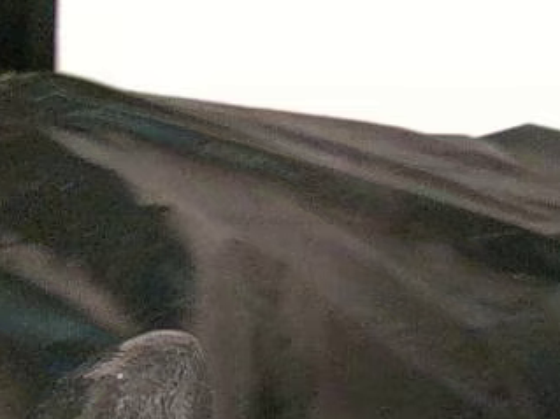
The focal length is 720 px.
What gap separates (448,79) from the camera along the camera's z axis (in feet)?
2.834

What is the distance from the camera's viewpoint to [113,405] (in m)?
0.076

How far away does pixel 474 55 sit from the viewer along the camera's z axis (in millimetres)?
858

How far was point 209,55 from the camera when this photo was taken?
0.858 m

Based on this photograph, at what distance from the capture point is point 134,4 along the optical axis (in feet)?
2.767
